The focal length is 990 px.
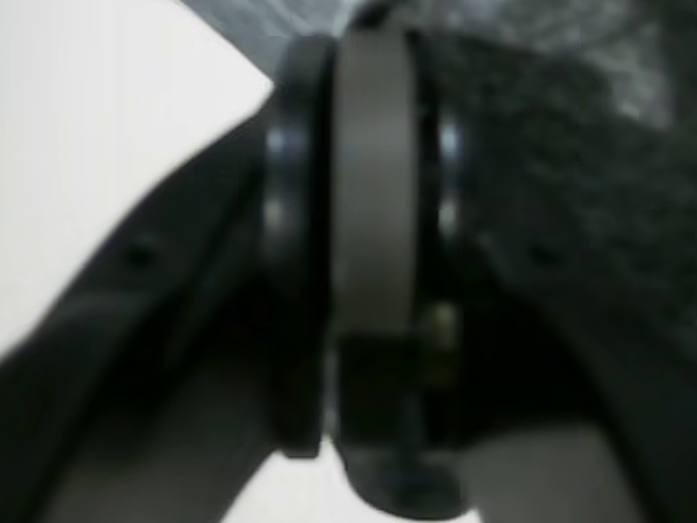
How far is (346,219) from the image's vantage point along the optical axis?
3.75 inches

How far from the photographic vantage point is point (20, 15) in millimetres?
358

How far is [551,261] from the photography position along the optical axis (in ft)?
0.29

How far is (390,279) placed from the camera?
0.312 ft

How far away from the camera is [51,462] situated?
67mm

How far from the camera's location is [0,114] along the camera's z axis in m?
0.38

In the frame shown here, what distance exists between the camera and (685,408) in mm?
71

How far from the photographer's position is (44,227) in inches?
14.75
